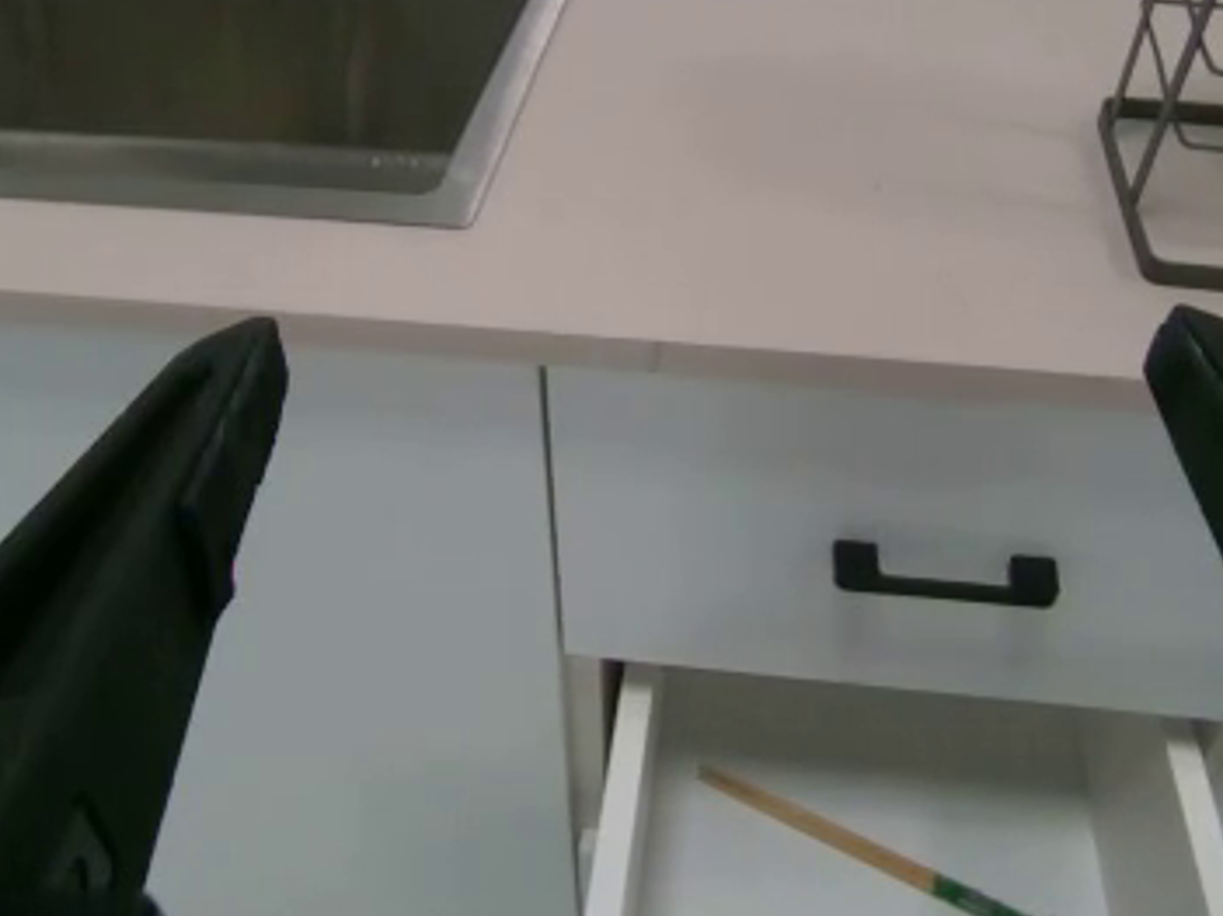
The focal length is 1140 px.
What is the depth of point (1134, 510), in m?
0.499
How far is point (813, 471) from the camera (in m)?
0.501
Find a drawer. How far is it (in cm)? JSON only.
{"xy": [1033, 795], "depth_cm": 74.2}
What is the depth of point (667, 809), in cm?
73.1
